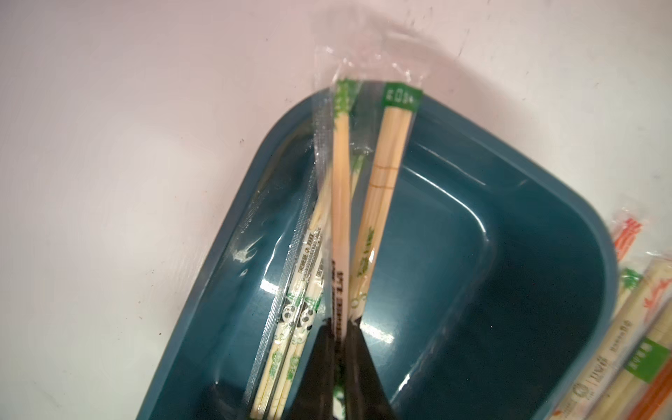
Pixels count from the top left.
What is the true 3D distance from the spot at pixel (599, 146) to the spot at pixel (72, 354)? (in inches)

15.3in

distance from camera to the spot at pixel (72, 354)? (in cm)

17.5cm

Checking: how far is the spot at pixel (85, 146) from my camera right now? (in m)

0.150m

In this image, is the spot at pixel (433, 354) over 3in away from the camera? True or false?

true

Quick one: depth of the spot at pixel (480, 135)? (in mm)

88mm

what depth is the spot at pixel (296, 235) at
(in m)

0.160m

